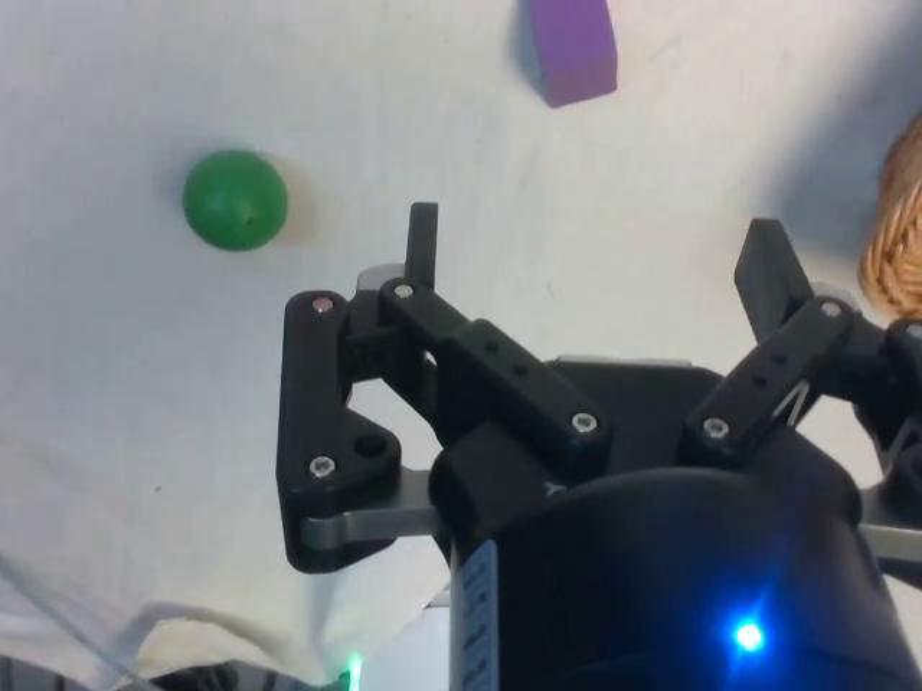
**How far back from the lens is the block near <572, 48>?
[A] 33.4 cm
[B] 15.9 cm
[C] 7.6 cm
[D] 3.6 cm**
A

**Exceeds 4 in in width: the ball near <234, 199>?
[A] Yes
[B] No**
B

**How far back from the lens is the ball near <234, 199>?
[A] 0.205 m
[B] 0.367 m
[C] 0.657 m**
B

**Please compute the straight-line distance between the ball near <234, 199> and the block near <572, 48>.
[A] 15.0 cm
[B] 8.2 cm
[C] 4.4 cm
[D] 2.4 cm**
A

